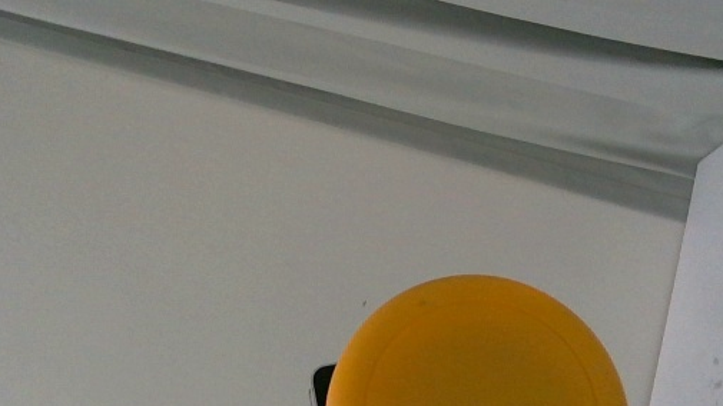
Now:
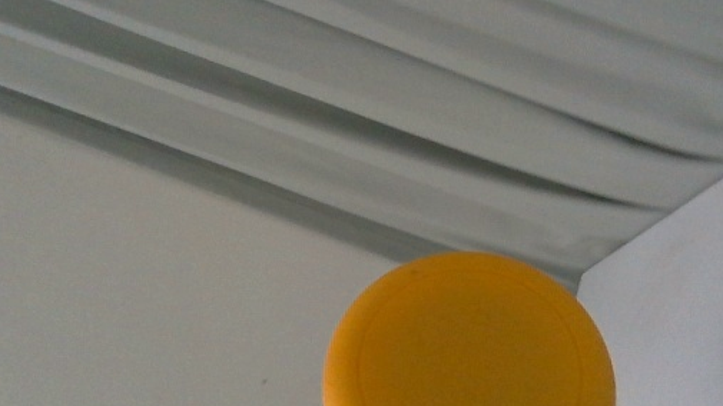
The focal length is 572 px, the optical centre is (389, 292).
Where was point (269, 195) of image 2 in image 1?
[349, 110]
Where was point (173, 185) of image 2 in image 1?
[252, 111]
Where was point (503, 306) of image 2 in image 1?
moved
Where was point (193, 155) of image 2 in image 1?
[268, 76]
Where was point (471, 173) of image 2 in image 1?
[570, 55]
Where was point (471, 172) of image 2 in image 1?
[570, 53]
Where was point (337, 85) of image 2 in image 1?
out of view
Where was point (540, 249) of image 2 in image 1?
[649, 138]
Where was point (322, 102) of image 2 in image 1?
out of view
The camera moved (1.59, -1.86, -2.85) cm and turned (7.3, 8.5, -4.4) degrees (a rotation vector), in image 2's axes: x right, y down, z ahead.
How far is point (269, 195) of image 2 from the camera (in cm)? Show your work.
In image 1: (349, 110)
Lens distortion: small
Without the rotation = (349, 110) rotated by (-7.3, -8.5, 4.4) degrees = (276, 179)
Shift in y = 179 - 195 = -16 px
Pixels from centre = 179 - 292 = -113 px
Depth = (focal length * move down - pixels from centre * move ahead) / shift = (572 * (-1.86) - (-113) * (-2.85)) / (-16) = (-1063.92 - 322.05) / (-16) = -1385.97 / (-16) = 86.6 cm
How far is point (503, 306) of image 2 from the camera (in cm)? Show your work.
In image 1: it moved, so can't triangulate
Depth: about 7.4 cm
